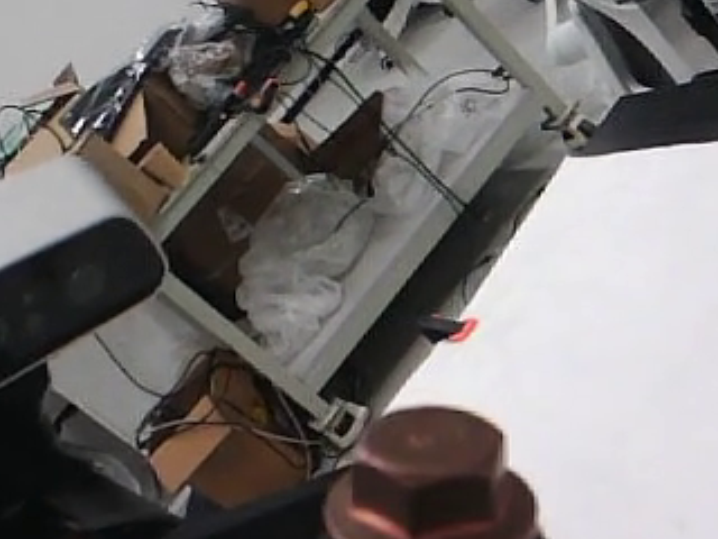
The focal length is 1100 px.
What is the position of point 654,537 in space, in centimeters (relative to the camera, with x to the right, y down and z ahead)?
(12.4, 11.3, 45.7)

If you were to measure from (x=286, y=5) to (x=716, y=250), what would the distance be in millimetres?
1689

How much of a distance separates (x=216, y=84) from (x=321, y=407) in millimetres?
660

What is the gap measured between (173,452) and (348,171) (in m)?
0.746

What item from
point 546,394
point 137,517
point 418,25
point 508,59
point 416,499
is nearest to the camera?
point 416,499

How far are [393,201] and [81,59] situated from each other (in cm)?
161.9

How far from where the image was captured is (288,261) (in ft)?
7.594

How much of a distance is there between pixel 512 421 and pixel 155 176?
1557 millimetres

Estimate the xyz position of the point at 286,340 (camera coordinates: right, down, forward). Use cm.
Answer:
(-14.7, 14.3, 223.5)

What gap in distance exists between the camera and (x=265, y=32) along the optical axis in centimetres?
215.9

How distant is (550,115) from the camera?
2.244 metres

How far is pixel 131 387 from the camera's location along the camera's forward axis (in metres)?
2.415

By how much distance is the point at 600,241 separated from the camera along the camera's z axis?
2.138 ft

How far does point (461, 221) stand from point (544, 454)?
1.914 m

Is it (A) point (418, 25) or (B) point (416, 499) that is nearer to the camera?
(B) point (416, 499)

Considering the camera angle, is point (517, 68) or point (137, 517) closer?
point (137, 517)

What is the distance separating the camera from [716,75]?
27.55 inches

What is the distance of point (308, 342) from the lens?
87.46 inches

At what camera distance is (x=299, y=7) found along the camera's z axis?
2.138m

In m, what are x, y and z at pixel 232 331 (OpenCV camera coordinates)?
(-0.238, 0.116, 2.087)

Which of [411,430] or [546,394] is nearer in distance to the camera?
[411,430]

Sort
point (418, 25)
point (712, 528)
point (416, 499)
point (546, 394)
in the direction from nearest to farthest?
1. point (416, 499)
2. point (712, 528)
3. point (546, 394)
4. point (418, 25)

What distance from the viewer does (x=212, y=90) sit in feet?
7.036
